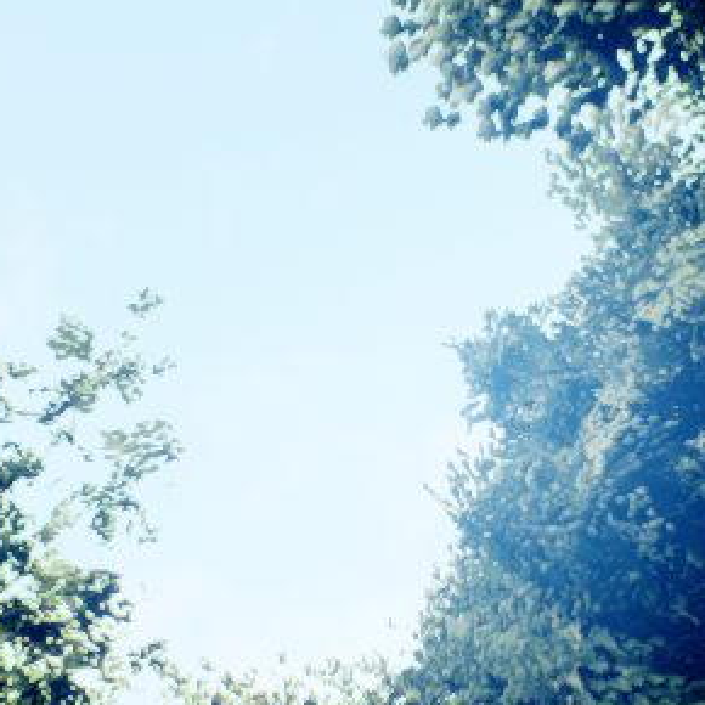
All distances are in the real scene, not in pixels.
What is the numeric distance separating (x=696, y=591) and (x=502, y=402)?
11.1m

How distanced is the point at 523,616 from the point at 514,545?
669 cm

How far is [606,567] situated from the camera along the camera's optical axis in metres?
21.4

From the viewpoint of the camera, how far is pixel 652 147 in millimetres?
25356

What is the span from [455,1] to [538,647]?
22.0m

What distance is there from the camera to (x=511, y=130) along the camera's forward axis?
9.69m

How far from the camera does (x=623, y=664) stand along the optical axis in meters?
24.2

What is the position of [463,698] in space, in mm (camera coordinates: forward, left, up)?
(26422, -3994, -12283)

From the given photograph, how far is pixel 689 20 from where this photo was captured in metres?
8.68

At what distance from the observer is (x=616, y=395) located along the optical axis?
854 inches

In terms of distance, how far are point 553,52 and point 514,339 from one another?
25.7m

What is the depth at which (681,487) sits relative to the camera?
21824 millimetres

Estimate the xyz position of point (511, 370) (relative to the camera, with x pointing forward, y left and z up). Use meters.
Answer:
(28.45, -6.01, -0.78)

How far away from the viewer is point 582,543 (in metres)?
19.9

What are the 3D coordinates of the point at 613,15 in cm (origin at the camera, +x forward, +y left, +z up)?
(922, -310, 389)

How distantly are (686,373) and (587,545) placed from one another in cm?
653

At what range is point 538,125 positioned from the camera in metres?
9.57
